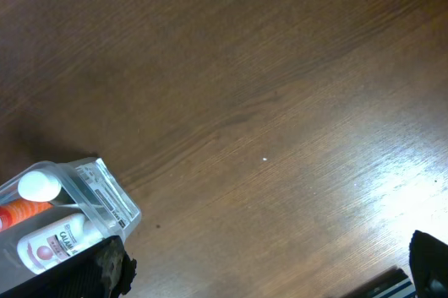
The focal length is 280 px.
approach-axis distance from fingertips to the bottle near <10, 214> (mm): 175
end effector lateral offset to the bottle near <10, 214> (mm; positive means left): 278
